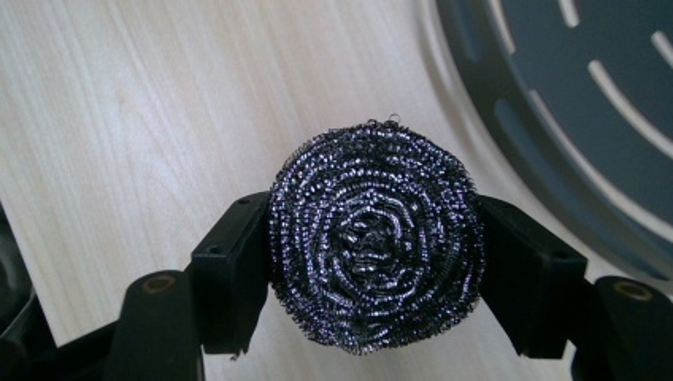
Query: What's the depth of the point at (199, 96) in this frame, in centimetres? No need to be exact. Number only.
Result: 17
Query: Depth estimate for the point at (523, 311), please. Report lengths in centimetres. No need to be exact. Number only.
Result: 7
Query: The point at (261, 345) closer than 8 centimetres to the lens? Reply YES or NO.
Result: NO.
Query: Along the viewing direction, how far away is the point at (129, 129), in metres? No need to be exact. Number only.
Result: 0.17
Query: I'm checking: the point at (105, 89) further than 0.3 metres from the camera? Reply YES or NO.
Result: NO.
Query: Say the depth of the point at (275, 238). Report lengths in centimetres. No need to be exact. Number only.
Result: 8
